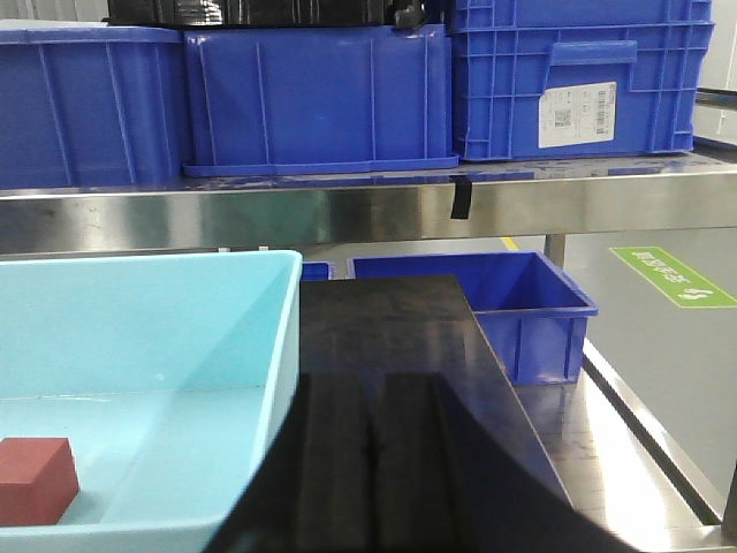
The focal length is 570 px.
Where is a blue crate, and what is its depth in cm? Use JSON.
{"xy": [288, 100], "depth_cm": 72.9}
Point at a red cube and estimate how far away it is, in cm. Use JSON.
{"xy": [39, 484], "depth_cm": 27.3}
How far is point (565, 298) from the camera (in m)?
1.250
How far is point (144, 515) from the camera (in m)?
0.306
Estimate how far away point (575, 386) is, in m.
1.234
